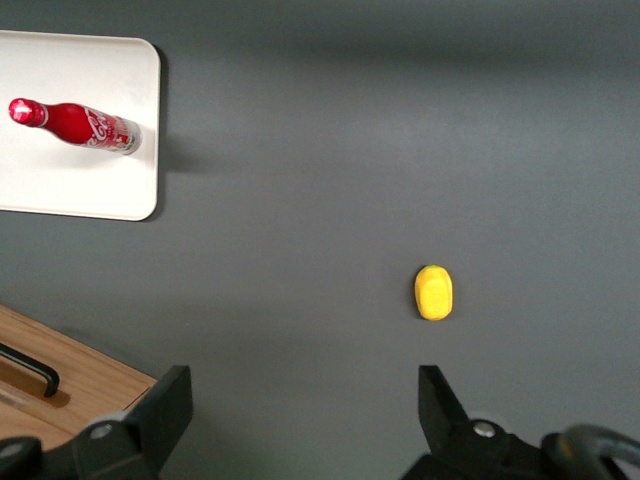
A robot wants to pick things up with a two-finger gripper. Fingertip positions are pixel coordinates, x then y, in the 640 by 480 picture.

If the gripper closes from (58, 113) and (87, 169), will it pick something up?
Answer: No

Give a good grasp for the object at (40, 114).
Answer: [[25, 88], [53, 146]]

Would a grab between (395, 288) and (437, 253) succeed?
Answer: No

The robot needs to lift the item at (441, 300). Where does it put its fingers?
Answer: [[407, 290], [454, 289]]

